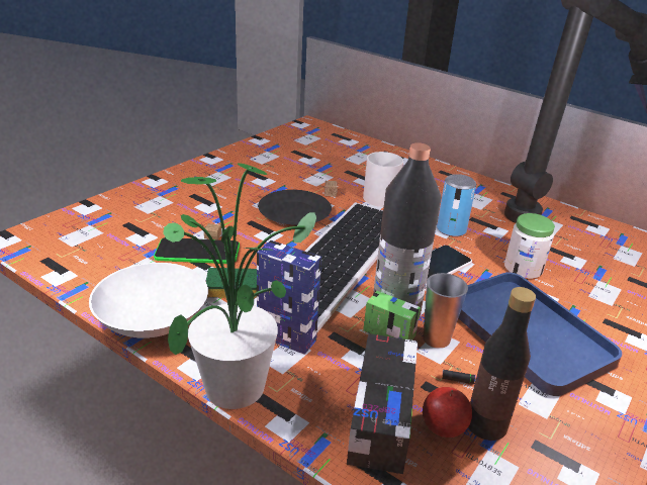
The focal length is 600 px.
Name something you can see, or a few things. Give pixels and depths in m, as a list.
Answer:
- battery (458,376): 0.914 m
- cup (443,307): 0.932 m
- box (298,296): 0.904 m
- bottle (502,369): 0.760 m

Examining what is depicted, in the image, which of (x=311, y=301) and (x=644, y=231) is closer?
(x=311, y=301)

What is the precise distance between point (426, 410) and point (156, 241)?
2.155 feet

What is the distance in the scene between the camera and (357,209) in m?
1.34

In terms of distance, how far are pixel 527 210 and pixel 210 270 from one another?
0.71m

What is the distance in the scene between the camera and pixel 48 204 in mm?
2588

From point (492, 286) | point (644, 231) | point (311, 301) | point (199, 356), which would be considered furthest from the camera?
point (644, 231)

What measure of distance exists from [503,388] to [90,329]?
2.156 ft

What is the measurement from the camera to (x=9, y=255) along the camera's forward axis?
114.9 centimetres

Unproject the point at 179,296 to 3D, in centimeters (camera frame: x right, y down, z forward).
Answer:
(-24.6, 9.3, 105.0)

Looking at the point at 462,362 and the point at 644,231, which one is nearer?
the point at 462,362

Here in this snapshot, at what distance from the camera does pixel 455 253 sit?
48.11 inches

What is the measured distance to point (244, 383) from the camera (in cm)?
82.3

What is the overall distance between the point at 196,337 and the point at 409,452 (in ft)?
1.06

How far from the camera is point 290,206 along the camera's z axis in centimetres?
135.9

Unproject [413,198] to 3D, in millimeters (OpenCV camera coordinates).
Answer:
(137, -66, 906)

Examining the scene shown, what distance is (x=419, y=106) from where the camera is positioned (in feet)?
5.28

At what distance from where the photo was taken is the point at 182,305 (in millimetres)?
1037
